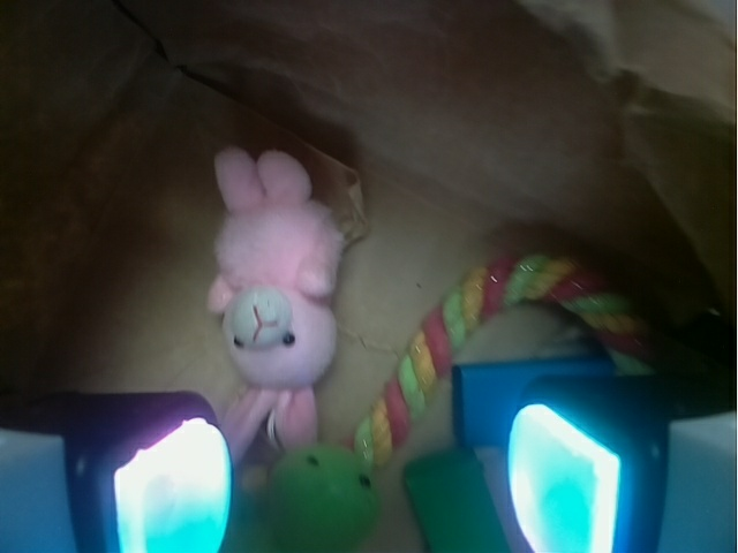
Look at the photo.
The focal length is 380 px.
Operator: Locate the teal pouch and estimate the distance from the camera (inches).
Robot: I can't see the teal pouch here.
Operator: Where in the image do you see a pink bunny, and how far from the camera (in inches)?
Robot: (276, 305), 4.4 in
